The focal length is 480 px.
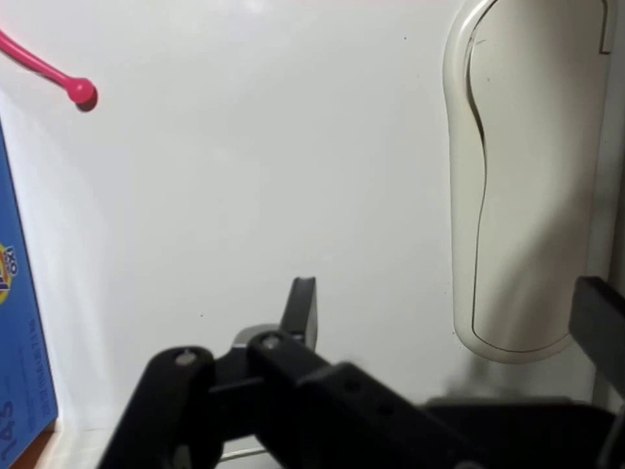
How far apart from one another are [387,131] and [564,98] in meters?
0.145

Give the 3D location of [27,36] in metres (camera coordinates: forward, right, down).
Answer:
(0.366, -0.204, -0.142)

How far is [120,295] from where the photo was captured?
0.408 metres

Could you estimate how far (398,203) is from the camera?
39.3cm

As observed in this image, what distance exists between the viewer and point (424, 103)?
0.375 m

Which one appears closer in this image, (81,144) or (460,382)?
(81,144)

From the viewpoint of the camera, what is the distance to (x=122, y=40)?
367 mm

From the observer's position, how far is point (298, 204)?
1.289 ft

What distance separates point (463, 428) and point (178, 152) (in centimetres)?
34.0

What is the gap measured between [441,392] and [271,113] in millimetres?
287

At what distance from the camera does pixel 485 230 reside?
0.391 meters

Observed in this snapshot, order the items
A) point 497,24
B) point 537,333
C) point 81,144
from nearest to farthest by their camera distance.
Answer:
point 497,24
point 81,144
point 537,333

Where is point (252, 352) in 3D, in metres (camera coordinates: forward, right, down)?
(0.115, -0.014, 0.028)

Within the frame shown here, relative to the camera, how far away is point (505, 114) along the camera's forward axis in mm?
370

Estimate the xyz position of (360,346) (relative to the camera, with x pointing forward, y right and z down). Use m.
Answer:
(0.419, 0.043, 0.099)

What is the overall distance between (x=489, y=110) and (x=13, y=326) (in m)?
0.396

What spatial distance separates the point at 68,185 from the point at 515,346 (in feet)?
1.295

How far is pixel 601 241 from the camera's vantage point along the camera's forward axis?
401 mm

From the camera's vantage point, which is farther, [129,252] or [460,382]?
[460,382]

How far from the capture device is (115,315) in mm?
412

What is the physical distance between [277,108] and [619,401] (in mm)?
419

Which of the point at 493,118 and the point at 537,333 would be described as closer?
the point at 493,118

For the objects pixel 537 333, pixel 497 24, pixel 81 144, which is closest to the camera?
pixel 497 24
